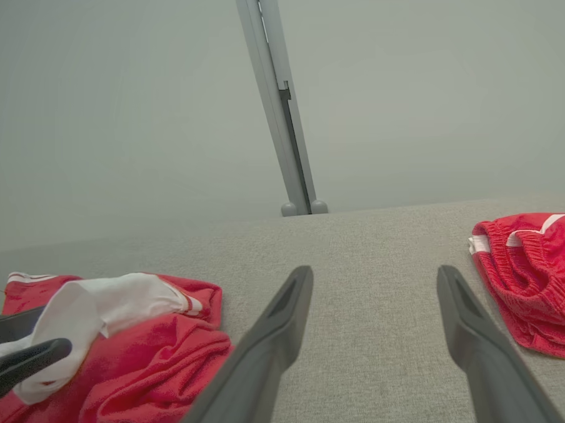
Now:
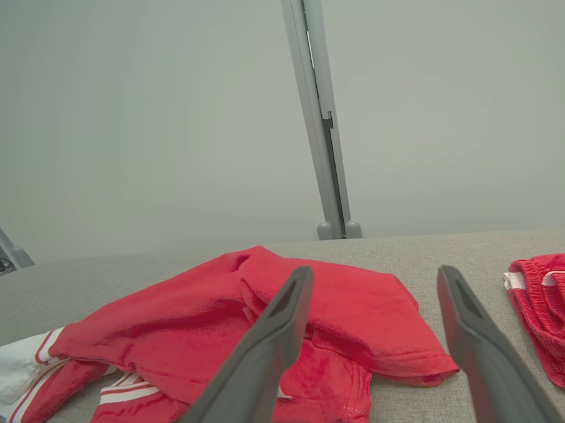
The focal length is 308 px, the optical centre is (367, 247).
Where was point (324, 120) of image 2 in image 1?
[280, 92]
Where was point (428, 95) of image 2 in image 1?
[390, 63]
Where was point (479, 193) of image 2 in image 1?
[446, 166]
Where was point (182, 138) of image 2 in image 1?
[125, 114]
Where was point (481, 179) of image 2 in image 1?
[448, 152]
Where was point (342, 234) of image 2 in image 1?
[308, 212]
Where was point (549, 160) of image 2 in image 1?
[514, 130]
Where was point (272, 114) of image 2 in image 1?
[224, 85]
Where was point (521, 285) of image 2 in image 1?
[485, 248]
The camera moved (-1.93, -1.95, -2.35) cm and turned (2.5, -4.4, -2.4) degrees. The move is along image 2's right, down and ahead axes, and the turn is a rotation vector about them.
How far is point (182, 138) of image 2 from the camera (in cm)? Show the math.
Match in image 1: (125, 114)
Lens distortion: too large to triangulate
Depth by eye ≈ 70.9 cm
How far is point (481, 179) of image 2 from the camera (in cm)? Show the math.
Match in image 1: (448, 152)
Lens distortion: small
Without the rotation = (448, 152) rotated by (-2.5, 4.4, 2.4) degrees = (476, 168)
Disparity in y = 168 - 179 = -11 px
Pixels from centre = 168 - 247 = -79 px
Depth = (focal length · move down - pixels from centre · move ahead) / disparity = (308 · (-1.95) - (-79) · (-2.35)) / (-11) = (-600.6 - 185.65) / (-11) = -786.25 / (-11) = 71.5 cm
